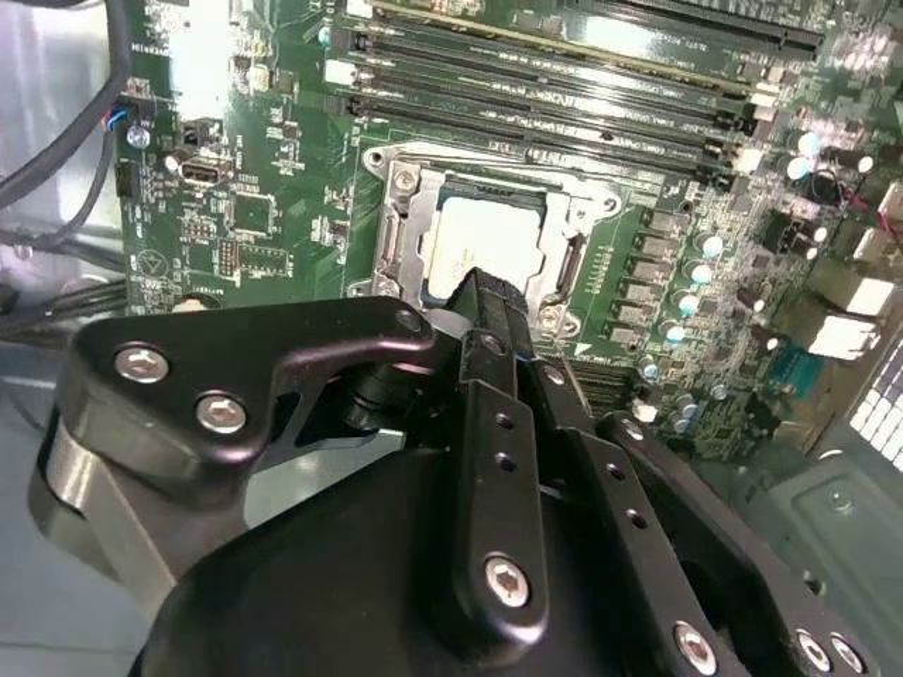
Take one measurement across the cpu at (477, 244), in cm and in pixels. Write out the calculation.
Actual size ≈ 4.6 cm
Edge pixels: (422, 248), (537, 240)
Size in the image = √((537 - 422)² + (248 - 240)²) = 115 px
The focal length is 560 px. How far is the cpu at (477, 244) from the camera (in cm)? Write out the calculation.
Depth = focal length × actual size / size in the image = 560 × 4.6 / 115 = 22.4 cm
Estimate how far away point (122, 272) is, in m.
0.249
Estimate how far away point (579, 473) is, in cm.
9.6
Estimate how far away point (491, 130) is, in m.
0.210
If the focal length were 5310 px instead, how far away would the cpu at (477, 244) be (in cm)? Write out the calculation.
Depth = focal length × actual size / size in the image = 5310 × 4.6 / 115 = 212.4 cm
